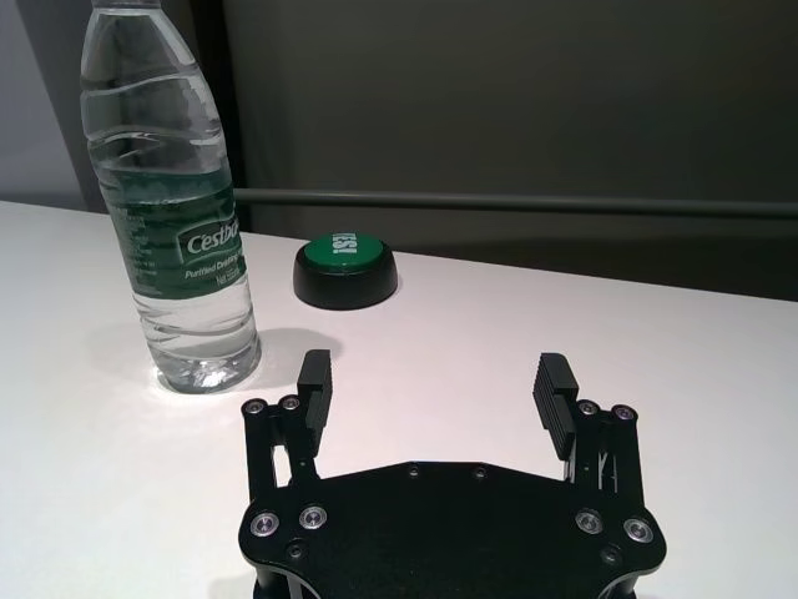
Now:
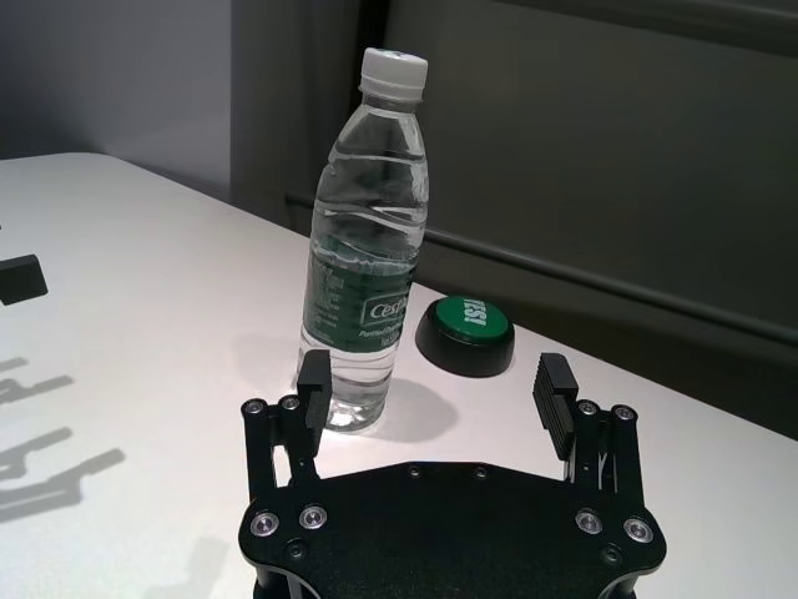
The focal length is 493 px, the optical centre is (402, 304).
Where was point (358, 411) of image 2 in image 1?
[225, 365]
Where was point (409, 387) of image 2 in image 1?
[289, 334]
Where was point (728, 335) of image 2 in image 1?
[633, 227]
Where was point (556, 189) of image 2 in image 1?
[436, 124]
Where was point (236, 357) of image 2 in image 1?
[92, 351]
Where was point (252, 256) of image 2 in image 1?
[112, 253]
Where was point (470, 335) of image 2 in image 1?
[344, 265]
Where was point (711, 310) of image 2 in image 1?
[604, 202]
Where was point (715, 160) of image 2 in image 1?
[575, 59]
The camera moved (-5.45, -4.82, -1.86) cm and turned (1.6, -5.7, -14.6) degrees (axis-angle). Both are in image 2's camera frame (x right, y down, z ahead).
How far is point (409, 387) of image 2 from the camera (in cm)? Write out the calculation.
Match in image 1: (289, 334)
Lens distortion: small
With the camera's turn undone = (289, 334) rotated by (-1.6, 5.7, 14.6) degrees = (333, 324)
Shift in x = 333 - 409 = -76 px
Pixels from centre = 333 - 402 = -69 px
Depth = (focal length × move right - pixels from centre × move ahead) / shift = (493 × (-5.45) - (-69) × (-1.86)) / (-76) = (-2686.85 - 128.34) / (-76) = -2815.19 / (-76) = 37.0 cm
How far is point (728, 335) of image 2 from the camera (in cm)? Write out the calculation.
Match in image 1: (633, 227)
Lens distortion: small
With the camera's turn undone = (633, 227) rotated by (-1.6, 5.7, 14.6) degrees = (706, 307)
Shift in y = 307 - 335 = -28 px
Pixels from centre = 307 - 304 = 3 px
Depth = (focal length × move down - pixels from centre × move ahead) / shift = (493 × (-4.82) - 3 × (-1.86)) / (-28) = (-2376.26 - (-5.58)) / (-28) = -2370.68 / (-28) = 84.7 cm
